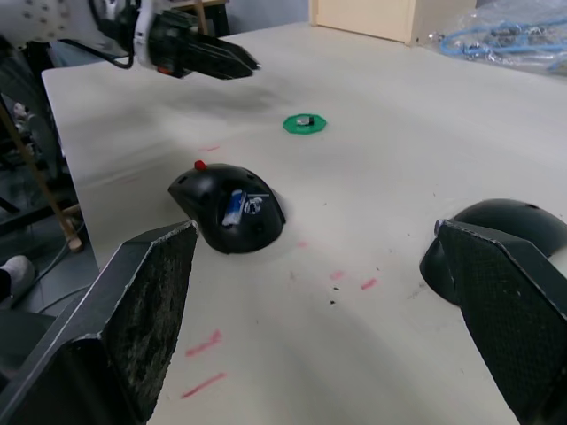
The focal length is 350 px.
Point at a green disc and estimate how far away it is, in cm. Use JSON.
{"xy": [292, 126], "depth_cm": 37.0}
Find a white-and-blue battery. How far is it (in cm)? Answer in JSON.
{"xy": [233, 216], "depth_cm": 23.5}
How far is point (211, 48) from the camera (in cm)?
32.7
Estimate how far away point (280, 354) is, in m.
0.175
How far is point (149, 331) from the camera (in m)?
0.069
